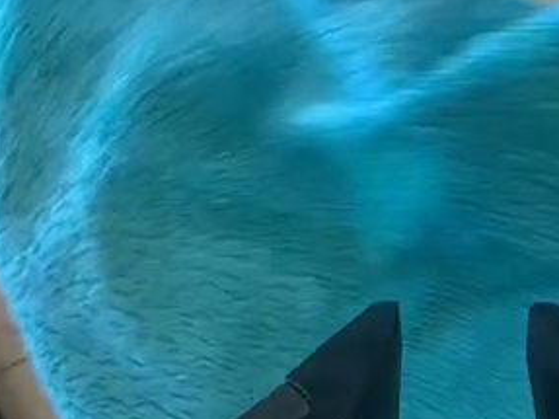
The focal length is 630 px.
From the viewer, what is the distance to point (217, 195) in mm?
169

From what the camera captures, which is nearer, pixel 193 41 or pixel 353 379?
pixel 353 379

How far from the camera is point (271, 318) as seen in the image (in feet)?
0.562

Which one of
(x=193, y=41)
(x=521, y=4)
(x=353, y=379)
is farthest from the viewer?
(x=193, y=41)

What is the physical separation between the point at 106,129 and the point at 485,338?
10.9 centimetres

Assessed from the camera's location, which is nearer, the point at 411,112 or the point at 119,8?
the point at 411,112

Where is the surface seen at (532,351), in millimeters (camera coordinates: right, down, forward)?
(39, 22, 92)

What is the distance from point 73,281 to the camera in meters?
0.174

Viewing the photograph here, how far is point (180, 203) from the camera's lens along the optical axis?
0.556 feet

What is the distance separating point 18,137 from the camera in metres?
0.175

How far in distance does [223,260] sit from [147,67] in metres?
0.051

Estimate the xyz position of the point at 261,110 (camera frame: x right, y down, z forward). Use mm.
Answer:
(-4, -25, 163)

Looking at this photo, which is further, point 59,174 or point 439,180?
point 59,174

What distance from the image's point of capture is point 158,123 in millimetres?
166

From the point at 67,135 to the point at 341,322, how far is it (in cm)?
8.3

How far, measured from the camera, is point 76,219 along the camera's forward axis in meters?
0.171

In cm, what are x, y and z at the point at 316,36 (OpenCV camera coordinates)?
(0.9, -4.2, 15.6)

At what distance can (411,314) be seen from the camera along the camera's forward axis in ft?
0.535

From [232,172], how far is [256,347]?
0.153 ft

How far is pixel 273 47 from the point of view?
16.1 centimetres

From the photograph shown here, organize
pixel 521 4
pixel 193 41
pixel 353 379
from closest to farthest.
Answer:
pixel 353 379, pixel 521 4, pixel 193 41

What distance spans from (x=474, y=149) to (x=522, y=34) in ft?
0.094

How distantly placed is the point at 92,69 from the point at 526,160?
0.359 ft
